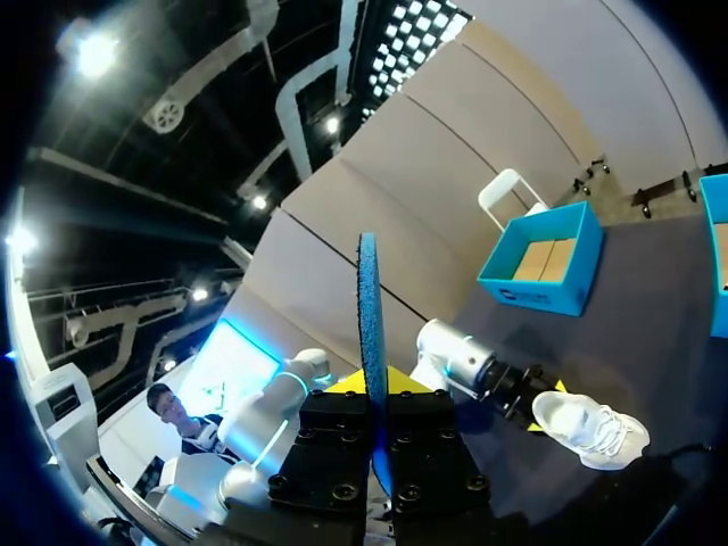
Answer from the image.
How far from the camera would you say the spot at <372, 209> is?
182cm.
How far from the camera would you say the spot at <182, 230> is?
404cm.
How far from the camera would you say the spot at <477, 354> is?
48cm.
How far from the camera would you say the spot at <402, 342> is?
188cm.
How far from the camera would you say the spot at <203, 191> is?
407cm.
How far from the camera would you say the spot at <466, 348> is?
50cm.
